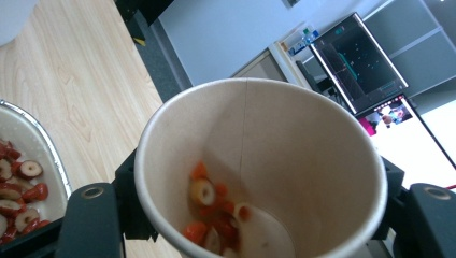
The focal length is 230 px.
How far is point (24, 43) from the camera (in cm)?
33.6
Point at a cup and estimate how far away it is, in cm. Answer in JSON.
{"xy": [300, 140], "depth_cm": 10.1}
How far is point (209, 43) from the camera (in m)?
1.608
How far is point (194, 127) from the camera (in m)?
0.097
